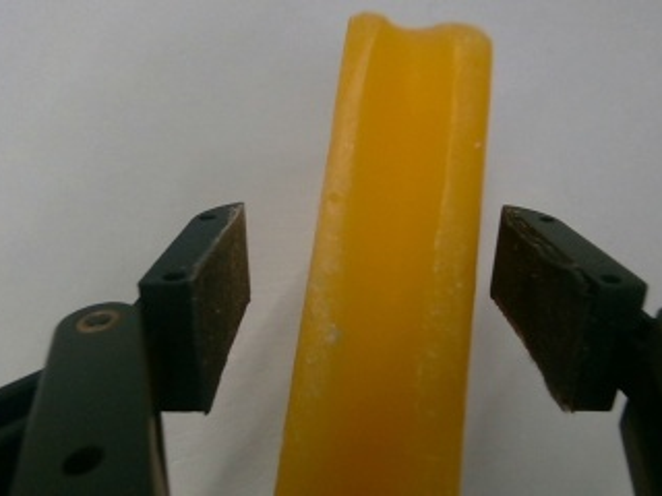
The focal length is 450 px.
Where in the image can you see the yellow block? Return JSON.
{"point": [392, 269]}
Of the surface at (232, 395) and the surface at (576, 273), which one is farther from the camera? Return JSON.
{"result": "surface at (232, 395)"}
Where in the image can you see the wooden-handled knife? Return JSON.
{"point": null}
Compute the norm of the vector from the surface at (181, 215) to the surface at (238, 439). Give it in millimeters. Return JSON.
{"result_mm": 76}
